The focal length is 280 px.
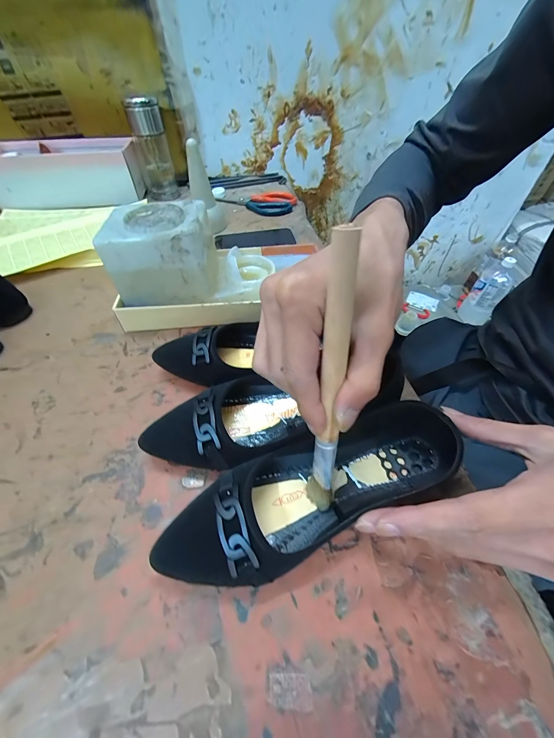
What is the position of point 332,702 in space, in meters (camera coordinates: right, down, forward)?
(0.033, 0.199, 0.169)

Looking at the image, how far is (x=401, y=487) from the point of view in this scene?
236mm

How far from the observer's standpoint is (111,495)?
0.25 metres

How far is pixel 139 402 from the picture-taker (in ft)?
1.01

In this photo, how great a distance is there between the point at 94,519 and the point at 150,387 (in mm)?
134

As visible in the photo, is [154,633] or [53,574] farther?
[53,574]

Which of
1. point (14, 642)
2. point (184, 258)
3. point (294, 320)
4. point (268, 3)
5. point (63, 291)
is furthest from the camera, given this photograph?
point (268, 3)

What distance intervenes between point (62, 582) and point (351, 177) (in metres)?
0.96

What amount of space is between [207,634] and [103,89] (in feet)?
2.83

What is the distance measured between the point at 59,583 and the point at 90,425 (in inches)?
5.23

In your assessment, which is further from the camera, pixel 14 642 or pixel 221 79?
pixel 221 79

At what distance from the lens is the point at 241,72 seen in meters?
0.59

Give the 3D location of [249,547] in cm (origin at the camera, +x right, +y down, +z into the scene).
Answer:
(-1.8, 11.5, 18.3)

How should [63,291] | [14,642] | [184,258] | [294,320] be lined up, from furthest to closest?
[63,291]
[184,258]
[14,642]
[294,320]

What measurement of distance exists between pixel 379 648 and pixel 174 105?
897mm

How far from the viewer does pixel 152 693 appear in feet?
0.57

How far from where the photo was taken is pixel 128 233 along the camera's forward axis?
1.010ft

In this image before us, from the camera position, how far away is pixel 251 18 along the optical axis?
0.54m

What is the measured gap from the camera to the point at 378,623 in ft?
0.63

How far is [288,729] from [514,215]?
4.455 feet

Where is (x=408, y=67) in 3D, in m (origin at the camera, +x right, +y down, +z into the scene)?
(0.294, -0.675, 0.630)

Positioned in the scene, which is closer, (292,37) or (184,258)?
(184,258)

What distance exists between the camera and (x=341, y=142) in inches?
28.11
